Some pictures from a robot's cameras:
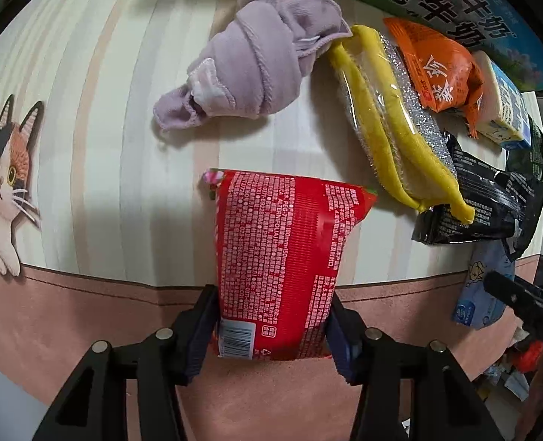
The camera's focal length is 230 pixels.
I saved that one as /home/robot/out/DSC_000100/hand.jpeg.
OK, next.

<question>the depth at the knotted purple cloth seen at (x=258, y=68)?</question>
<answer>About 8.4 cm.</answer>
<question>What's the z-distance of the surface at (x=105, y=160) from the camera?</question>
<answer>About 9.1 cm.</answer>
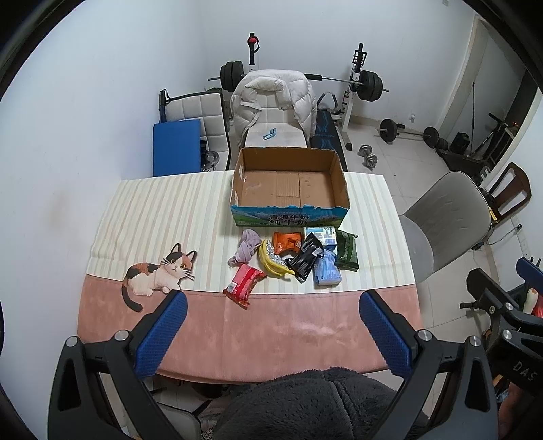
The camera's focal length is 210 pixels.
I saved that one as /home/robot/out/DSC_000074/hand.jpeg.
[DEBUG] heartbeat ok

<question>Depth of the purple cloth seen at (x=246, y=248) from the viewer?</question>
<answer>About 56.4 cm.</answer>
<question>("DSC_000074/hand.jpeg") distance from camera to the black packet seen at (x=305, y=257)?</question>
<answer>About 55.0 cm.</answer>
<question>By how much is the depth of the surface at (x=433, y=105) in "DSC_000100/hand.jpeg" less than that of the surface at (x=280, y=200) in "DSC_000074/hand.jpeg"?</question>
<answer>57.8 cm.</answer>
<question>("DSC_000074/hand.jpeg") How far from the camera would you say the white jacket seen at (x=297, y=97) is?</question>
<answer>About 120.4 cm.</answer>
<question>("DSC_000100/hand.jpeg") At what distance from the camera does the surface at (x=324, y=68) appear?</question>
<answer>About 10.8 cm.</answer>
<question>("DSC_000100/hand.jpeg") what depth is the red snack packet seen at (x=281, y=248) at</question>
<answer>About 8.3 cm.</answer>
